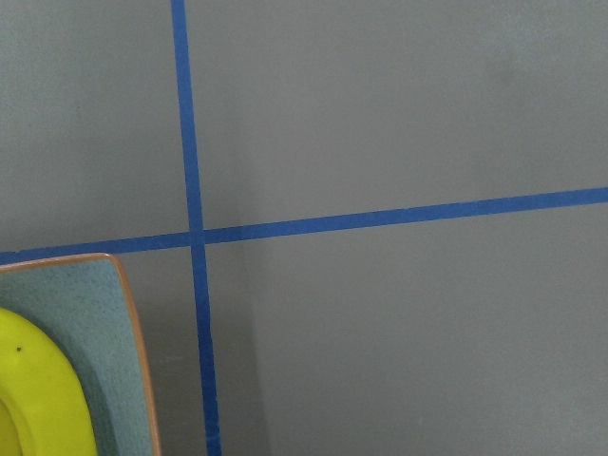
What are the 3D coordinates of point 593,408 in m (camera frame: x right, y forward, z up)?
(0.189, 0.287, -0.117)

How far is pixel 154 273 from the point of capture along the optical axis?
1.024 feet

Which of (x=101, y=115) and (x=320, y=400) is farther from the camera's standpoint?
(x=101, y=115)

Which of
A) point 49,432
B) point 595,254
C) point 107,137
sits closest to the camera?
point 49,432

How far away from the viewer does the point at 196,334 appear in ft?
1.01

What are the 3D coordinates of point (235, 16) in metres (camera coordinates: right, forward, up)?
(-0.050, 0.318, 0.154)

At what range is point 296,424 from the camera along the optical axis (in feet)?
0.98

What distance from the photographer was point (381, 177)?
305 millimetres

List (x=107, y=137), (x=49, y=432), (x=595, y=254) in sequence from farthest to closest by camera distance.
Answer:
(x=107, y=137), (x=595, y=254), (x=49, y=432)

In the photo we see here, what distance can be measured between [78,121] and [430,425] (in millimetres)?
327

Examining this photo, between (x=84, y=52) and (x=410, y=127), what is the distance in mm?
245

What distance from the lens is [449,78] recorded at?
1.001ft

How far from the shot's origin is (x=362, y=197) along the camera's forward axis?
0.30 meters

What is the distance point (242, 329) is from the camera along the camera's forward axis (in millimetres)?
306

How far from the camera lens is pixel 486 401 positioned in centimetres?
29.2

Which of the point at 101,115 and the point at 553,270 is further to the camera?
the point at 101,115

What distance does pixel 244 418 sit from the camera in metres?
0.30

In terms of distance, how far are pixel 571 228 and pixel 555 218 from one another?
12 millimetres

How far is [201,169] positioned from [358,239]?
12.1 centimetres

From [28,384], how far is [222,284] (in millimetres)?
126

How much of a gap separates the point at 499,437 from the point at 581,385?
0.06 meters

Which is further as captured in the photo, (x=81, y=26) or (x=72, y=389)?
(x=81, y=26)

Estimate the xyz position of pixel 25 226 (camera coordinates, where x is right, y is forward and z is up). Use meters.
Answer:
(-0.203, 0.321, 0.002)
